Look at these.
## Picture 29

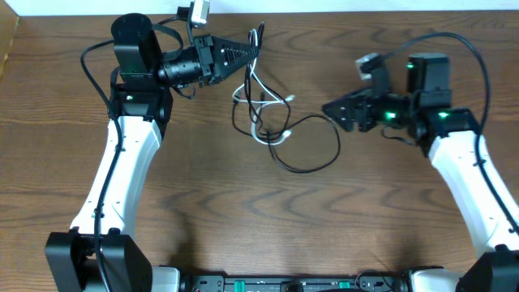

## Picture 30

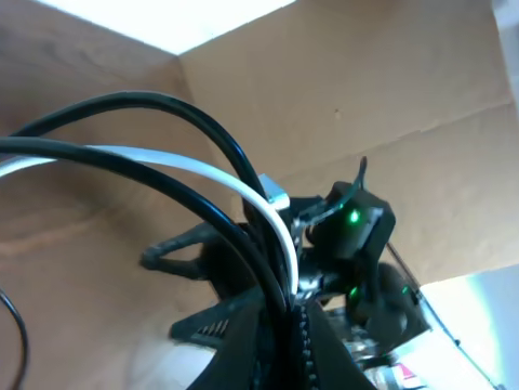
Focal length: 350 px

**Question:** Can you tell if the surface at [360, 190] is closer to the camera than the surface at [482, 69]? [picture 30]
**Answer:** Yes

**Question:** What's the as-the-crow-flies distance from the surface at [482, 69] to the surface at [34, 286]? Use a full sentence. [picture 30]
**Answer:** The surface at [482, 69] and the surface at [34, 286] sit about 960 millimeters from each other.

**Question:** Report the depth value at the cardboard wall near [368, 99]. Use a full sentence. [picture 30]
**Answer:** The depth at the cardboard wall near [368, 99] is 874 millimeters.

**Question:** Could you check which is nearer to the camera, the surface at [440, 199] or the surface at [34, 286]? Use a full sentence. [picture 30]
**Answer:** Of the surface at [440, 199] and the surface at [34, 286], nearest the camera position is the surface at [34, 286].

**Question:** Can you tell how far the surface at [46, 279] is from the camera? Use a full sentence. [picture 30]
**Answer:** The camera is separated from the surface at [46, 279] by 432 millimeters.

